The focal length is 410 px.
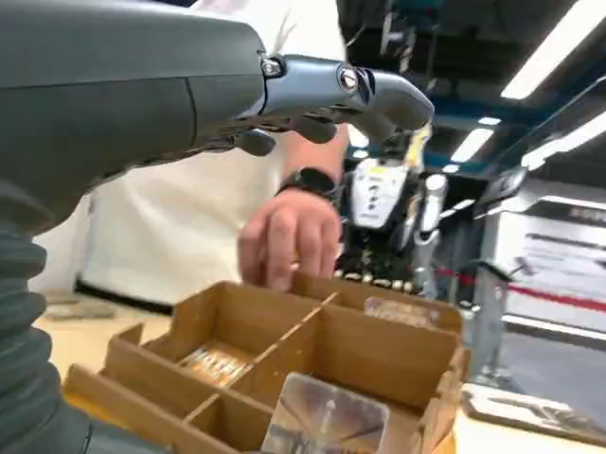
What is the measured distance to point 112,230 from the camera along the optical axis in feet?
2.212

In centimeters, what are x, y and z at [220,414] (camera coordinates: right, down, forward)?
(-4.2, 9.5, 20.6)

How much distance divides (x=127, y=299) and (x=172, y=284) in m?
0.082

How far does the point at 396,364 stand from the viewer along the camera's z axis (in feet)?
0.899

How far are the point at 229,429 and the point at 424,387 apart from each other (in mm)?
133

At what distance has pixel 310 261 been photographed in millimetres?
343

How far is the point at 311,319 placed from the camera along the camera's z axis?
0.926 feet

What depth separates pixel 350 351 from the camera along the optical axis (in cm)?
28.7

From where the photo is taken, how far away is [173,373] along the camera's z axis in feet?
0.734

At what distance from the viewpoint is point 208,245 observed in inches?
26.11

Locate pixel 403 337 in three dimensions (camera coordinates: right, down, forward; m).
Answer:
(0.069, 0.075, 0.271)

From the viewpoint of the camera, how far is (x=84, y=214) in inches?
26.57

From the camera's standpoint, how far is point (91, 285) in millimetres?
691

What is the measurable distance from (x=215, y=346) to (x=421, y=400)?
0.160m

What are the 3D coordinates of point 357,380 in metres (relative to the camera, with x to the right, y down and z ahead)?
(0.039, 0.109, 0.286)
